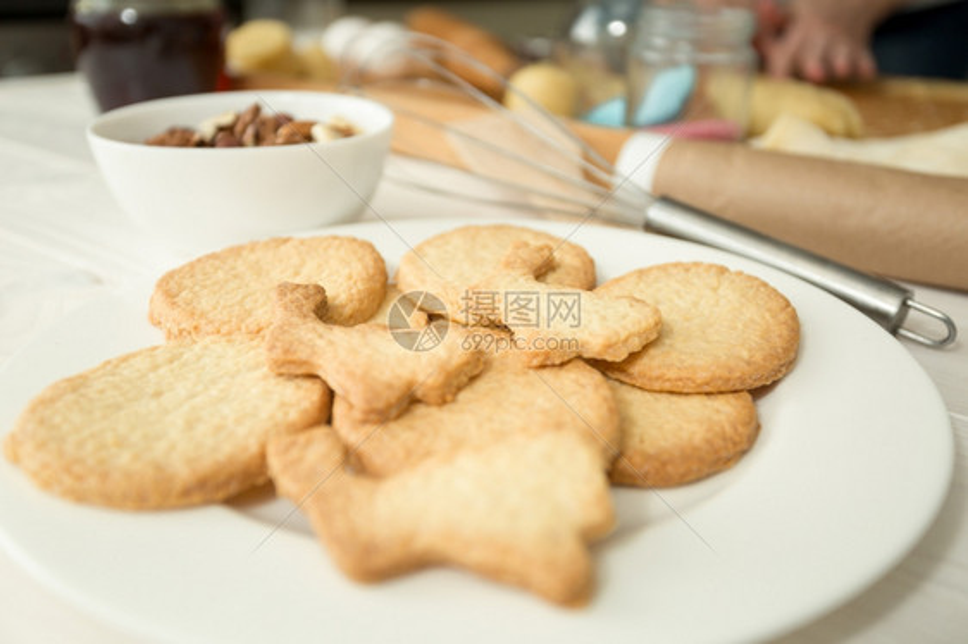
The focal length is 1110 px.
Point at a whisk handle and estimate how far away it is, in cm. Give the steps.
Position in the image: (803, 267)
Endpoints: (651, 205), (955, 333)
Size in the image = sqrt((955 - 651)**2 + (333 - 205)**2) = 330 px
Actual size ~ 9.5 cm
Depth = focal length * actual size / size in the image = 1110 * 9.5 / 330 = 32.0 cm
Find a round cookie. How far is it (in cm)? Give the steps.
Position in the image: (488, 417)
Endpoints: (343, 438), (612, 396)
Size in the image = sqrt((612 - 343)**2 + (438 - 396)**2) = 272 px
Actual size ~ 6.1 cm
Depth = focal length * actual size / size in the image = 1110 * 6.1 / 272 = 24.9 cm
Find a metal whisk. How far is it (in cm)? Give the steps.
Position in the image: (572, 174)
Endpoints: (345, 76), (955, 334)
Size in the image = sqrt((955 - 345)**2 + (334 - 76)**2) = 662 px
Actual size ~ 25.0 cm
Depth = focal length * actual size / size in the image = 1110 * 25.0 / 662 = 41.9 cm
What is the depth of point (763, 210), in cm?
36.1
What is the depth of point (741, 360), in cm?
26.7
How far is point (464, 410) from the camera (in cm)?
25.2
